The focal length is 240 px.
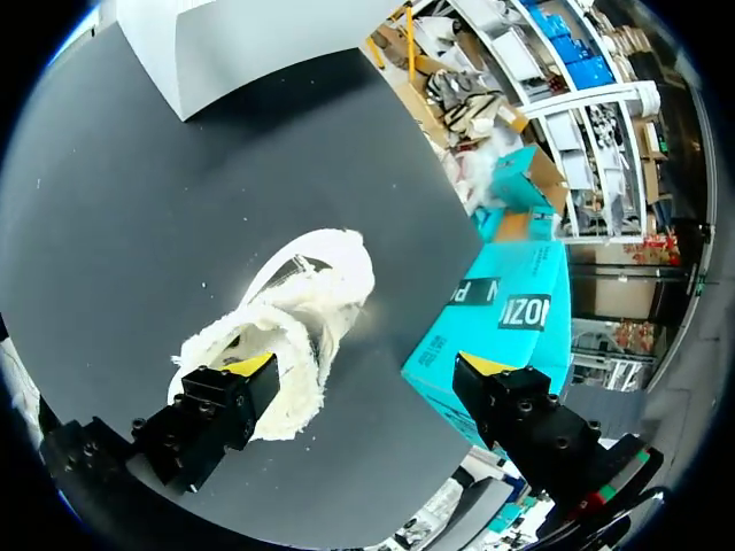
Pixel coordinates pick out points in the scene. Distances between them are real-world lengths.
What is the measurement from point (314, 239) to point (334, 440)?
9.93 inches

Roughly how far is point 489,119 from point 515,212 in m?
0.651

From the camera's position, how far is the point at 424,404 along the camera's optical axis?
343mm

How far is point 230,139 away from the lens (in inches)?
7.47

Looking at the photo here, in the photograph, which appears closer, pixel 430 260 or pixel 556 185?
pixel 430 260

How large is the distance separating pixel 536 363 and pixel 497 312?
404 millimetres

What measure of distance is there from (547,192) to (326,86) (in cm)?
162.4

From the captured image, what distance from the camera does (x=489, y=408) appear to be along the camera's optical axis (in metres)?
0.074

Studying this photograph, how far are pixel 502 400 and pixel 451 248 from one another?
0.320 m

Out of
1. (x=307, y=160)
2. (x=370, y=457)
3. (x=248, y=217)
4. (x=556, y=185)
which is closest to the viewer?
(x=248, y=217)

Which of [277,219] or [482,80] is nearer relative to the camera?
[277,219]

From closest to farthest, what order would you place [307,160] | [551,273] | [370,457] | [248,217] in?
[248,217] < [307,160] < [551,273] < [370,457]

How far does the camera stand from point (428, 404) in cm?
34.9

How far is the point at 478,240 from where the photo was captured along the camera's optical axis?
16.10 inches

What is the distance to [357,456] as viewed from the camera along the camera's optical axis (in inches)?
10.92

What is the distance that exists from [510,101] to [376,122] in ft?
6.782

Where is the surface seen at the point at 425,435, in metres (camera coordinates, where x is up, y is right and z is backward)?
(-0.289, 0.101, -0.352)

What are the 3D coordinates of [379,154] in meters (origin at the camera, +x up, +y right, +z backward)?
(0.154, 0.014, -0.290)

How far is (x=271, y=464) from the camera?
0.691 feet

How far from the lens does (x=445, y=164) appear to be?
1.351 meters

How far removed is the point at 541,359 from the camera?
0.481m

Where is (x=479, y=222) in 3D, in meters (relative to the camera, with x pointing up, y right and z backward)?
(0.334, 0.727, -1.455)
